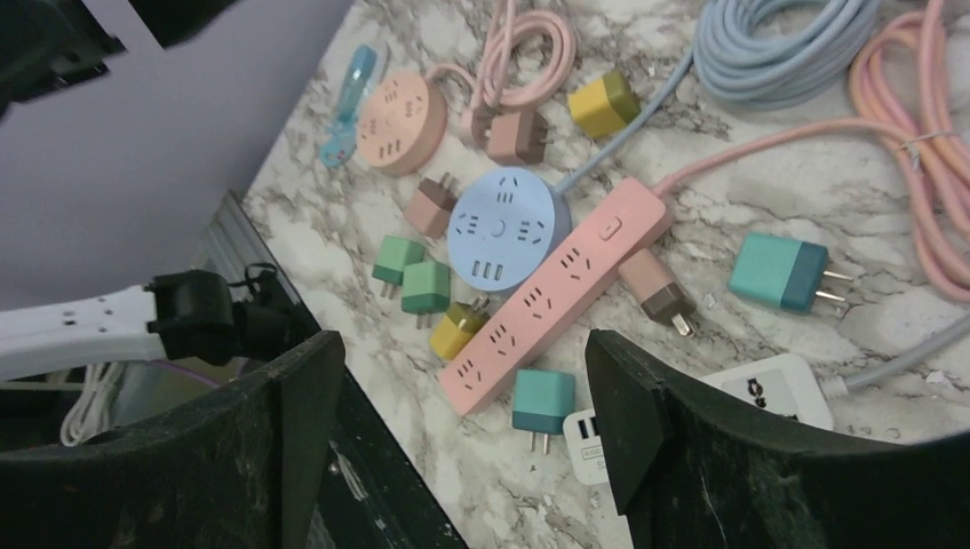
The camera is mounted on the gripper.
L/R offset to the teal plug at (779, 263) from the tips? 18.3 centimeters right
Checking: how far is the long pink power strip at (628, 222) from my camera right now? 35.4 centimeters
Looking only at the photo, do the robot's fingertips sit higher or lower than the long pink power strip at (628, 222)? Lower
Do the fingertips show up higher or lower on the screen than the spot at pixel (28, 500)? Higher
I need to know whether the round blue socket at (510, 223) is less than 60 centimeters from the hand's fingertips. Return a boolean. True
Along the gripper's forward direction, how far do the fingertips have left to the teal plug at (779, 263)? 11.2 centimeters
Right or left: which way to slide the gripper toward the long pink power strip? Right
